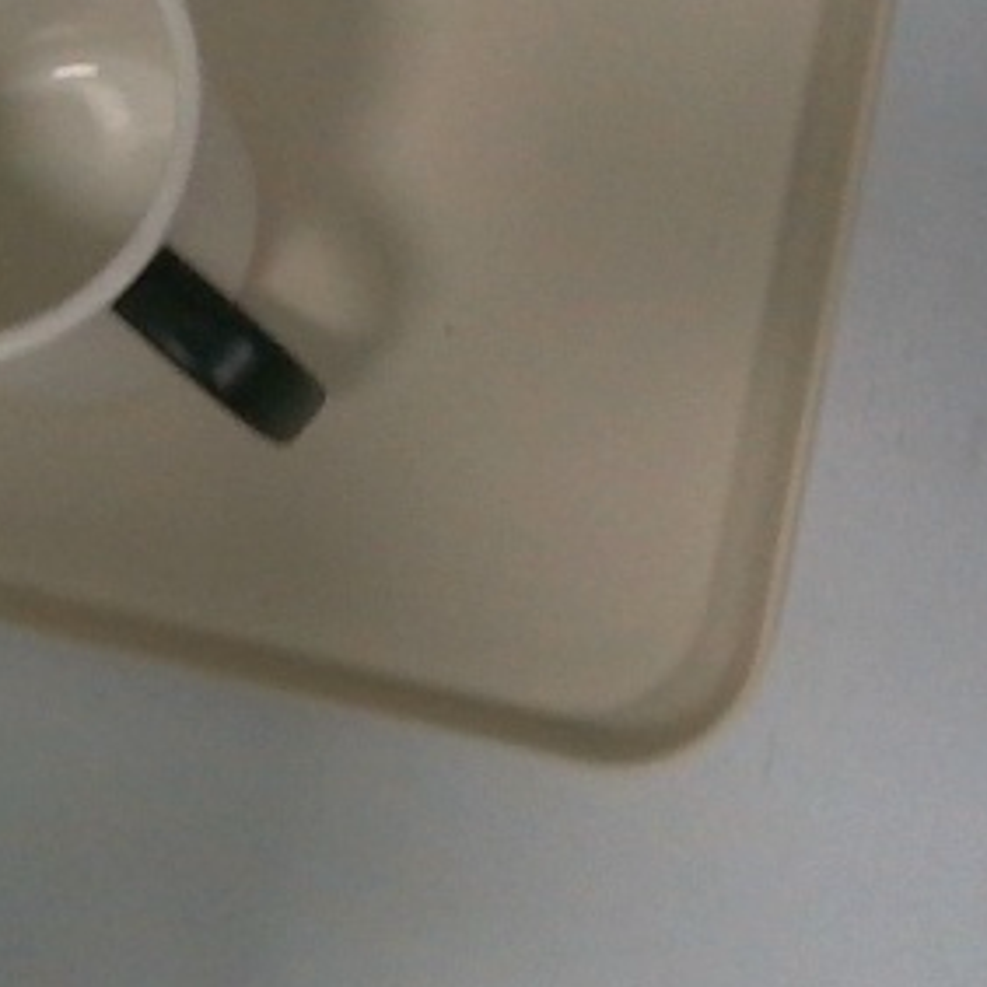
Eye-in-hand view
Query: What width must the gripper clear to close on the handle?
Result: Approximately 1.5 cm.
Query: Please report the distance between the lens and the handle.
Result: 25.1 cm from the camera.
Query: What is the longest dimension of the handle?
Result: Roughly 4.2 cm.
